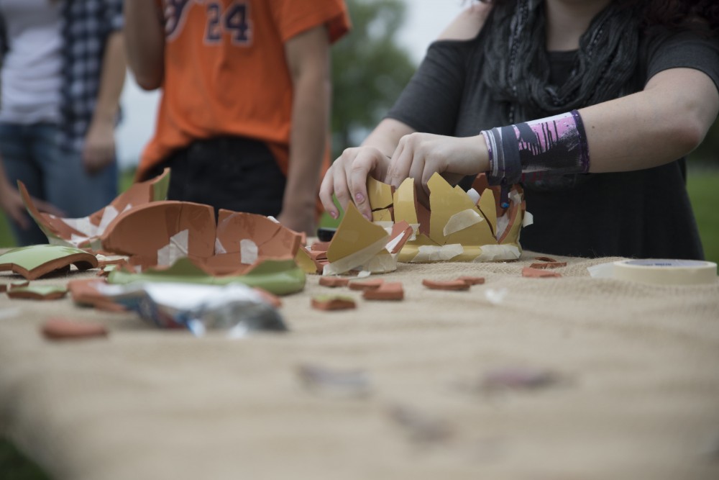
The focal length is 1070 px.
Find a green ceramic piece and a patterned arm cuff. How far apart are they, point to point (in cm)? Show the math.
Green ceramic piece: pixel (193, 274), depth ~ 86.8 cm
Patterned arm cuff: pixel (538, 149), depth ~ 105.8 cm
Offset in the image plane ~ 33.3 cm
Depth offset = 105.8 - 86.8 = 19.0 cm
Distance = sqrt(offset in the image plane**2 + depth offset**2) = sqrt(33.3**2 + 19.0**2) = 38.3 cm
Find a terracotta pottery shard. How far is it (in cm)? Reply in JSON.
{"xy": [97, 219], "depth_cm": 117.9}
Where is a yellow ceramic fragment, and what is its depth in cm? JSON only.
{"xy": [450, 208], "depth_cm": 106.8}
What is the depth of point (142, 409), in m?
0.66
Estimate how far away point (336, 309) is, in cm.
85.8
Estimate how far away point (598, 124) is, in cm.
105.7
